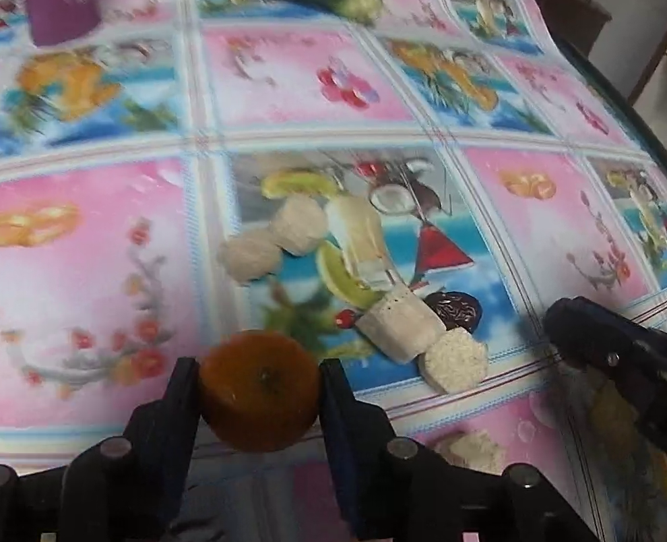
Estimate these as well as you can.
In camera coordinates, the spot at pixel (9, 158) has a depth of 0.17 metres.
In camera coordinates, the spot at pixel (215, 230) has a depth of 0.18 metres.
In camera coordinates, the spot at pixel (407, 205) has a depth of 0.21 metres.
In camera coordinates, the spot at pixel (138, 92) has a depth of 0.22 metres.
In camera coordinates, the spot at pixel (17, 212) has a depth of 0.16 metres.
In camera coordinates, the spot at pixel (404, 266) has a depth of 0.19 metres.
